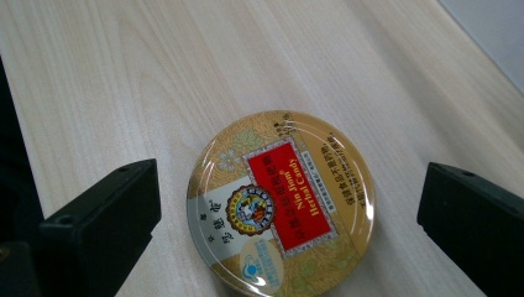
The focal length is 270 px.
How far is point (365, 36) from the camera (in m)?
0.143
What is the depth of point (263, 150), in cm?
10.4
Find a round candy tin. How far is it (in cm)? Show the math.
Position in the image: (281, 196)
Endpoints: (188, 202), (373, 202)
Size in the image = 373 − 188 = 185 px
True size ≈ 6.8 cm
Depth = focal length × true size ÷ size in the image = 270 × 6.8 ÷ 185 = 9.9 cm
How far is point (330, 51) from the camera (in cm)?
14.2
